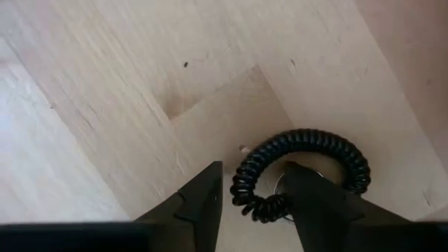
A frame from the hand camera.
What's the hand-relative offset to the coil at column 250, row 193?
0.3 cm to the left, 0.6 cm down, 0.7 cm back
